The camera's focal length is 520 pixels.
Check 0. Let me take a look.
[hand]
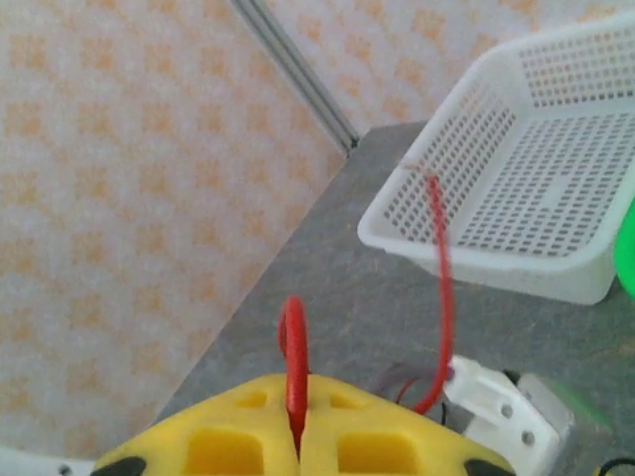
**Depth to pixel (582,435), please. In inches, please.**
around 9.1 in

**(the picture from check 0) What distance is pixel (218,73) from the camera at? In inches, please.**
around 33.7 in

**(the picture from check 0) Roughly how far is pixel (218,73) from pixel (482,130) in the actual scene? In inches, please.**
around 17.6 in

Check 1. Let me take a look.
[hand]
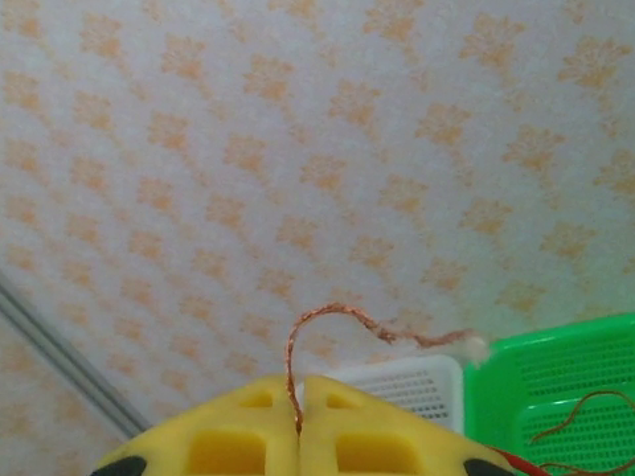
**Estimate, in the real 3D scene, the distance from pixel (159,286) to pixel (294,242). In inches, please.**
around 9.1 in

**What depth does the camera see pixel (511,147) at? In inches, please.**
around 20.8 in

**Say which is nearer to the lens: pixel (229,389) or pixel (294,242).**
pixel (294,242)

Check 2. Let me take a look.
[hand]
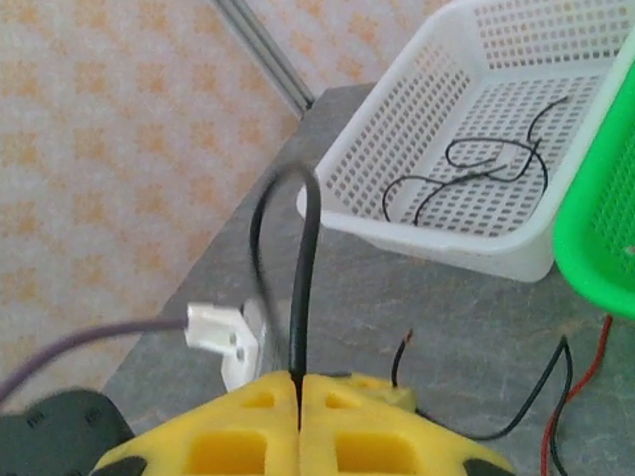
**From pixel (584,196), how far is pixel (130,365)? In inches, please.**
around 24.0 in

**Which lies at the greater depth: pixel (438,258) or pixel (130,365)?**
pixel (130,365)

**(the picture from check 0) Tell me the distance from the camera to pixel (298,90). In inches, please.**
around 37.4 in

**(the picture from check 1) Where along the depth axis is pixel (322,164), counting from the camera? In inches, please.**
around 22.9 in

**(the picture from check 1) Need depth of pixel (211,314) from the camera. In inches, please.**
around 30.2 in

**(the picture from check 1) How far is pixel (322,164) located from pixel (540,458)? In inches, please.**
around 17.1 in

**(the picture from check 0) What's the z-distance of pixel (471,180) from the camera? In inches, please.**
around 25.5 in

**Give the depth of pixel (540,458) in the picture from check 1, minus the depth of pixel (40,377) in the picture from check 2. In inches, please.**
-4.2 in

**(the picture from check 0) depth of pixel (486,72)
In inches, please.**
around 26.2 in

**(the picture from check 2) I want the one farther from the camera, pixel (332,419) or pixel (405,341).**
pixel (405,341)

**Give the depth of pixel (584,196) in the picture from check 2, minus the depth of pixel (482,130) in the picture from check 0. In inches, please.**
-12.1 in

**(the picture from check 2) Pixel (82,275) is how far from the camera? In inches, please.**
around 29.9 in

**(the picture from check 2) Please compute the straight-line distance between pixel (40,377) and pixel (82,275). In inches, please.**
around 6.1 in

